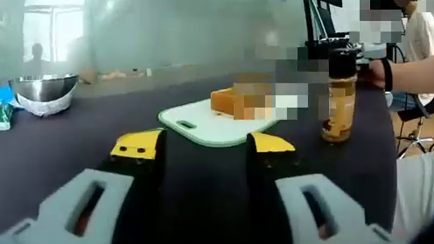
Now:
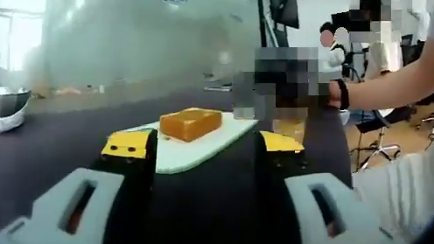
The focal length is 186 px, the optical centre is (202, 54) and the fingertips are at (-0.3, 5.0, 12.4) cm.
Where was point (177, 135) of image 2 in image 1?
[227, 111]
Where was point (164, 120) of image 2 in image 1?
[215, 96]
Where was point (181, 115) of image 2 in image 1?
[231, 91]
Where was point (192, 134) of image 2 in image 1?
[241, 110]
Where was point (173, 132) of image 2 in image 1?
[223, 108]
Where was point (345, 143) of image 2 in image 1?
[389, 127]
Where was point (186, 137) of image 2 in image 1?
[235, 113]
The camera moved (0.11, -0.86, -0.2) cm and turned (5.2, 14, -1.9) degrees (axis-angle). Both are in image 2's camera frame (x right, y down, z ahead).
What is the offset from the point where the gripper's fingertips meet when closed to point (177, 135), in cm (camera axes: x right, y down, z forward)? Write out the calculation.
In image 1: (227, 111)
Lens distortion: small
With the camera's turn undone = (227, 111) rotated by (-5.2, -14, 1.9) degrees = (179, 130)
Parallax in y = 130 - 135 = -5 px, too small to triangulate
Depth ≈ 30.1 cm
Right of the camera ≈ -4.5 cm
Down from the camera ≈ 14.3 cm
From the fingertips = (right, down, depth) - fingertips = (-4.5, 14.3, 30.1) - (-0.3, 5.0, 12.4) = (-4.2, 9.3, 17.7) cm
Between the fingers? no
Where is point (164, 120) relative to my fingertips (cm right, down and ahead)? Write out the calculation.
In image 1: (215, 96)
Lens distortion: small
With the camera's turn undone = (215, 96) rotated by (-5.2, -14, 1.9) degrees = (167, 115)
Parallax in y = 115 - 120 = -5 px, too small to triangulate
Depth ≈ 32.4 cm
Right of the camera ≈ -7.0 cm
Down from the camera ≈ 12.2 cm
From the fingertips = (right, down, depth) - fingertips = (-7.0, 12.2, 32.4) - (-0.3, 5.0, 12.4) = (-6.7, 7.2, 20.0) cm
Between the fingers? no
